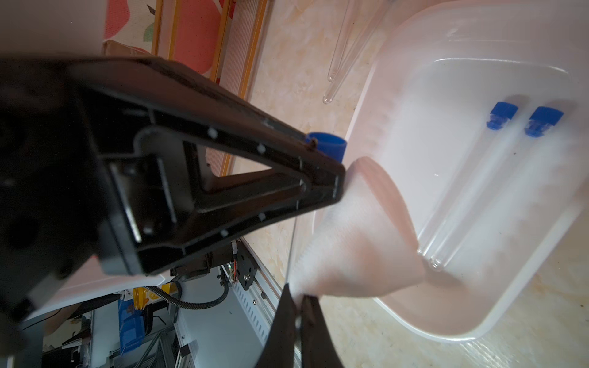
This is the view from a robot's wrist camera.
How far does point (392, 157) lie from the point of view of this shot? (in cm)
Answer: It's about 25.0 cm away.
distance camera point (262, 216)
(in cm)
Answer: I'd estimate 8.1 cm.
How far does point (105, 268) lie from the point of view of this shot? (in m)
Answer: Roughly 0.074 m.
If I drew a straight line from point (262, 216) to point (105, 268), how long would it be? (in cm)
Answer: Somewhere around 5.8 cm.
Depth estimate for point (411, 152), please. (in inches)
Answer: It's 9.3 in away.
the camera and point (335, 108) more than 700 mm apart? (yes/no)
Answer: no
